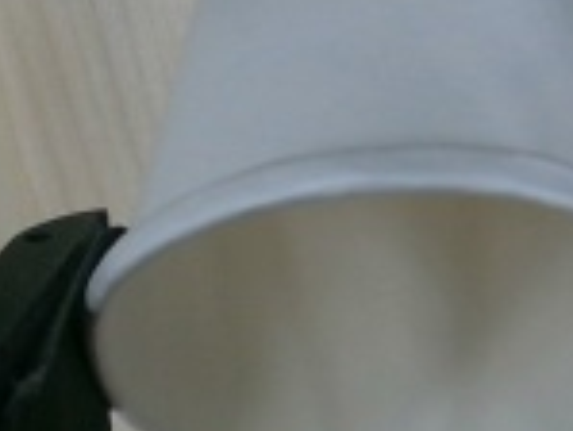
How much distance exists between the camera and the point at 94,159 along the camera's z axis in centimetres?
22.6

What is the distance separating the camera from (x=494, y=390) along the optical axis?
3.60 inches

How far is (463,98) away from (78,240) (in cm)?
4.1

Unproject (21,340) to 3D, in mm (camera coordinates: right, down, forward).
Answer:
(-22, 10, 70)

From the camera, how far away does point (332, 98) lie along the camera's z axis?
6.4 cm

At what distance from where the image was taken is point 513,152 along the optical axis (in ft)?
0.20

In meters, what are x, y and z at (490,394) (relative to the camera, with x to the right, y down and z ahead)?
(0.023, 0.020, 0.092)

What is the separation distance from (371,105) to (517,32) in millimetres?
17

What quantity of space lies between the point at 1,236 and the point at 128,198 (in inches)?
1.64

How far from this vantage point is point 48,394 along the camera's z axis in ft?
0.23

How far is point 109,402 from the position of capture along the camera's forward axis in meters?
0.09

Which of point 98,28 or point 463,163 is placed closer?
point 463,163

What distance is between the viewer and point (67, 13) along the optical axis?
0.22 metres

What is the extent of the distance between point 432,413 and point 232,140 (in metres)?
0.04

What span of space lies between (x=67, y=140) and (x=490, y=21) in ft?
0.57

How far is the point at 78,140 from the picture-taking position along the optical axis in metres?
0.23

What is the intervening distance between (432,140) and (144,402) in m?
0.04

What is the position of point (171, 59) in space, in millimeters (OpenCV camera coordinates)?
(-29, -40, 216)

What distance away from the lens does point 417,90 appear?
0.208 feet
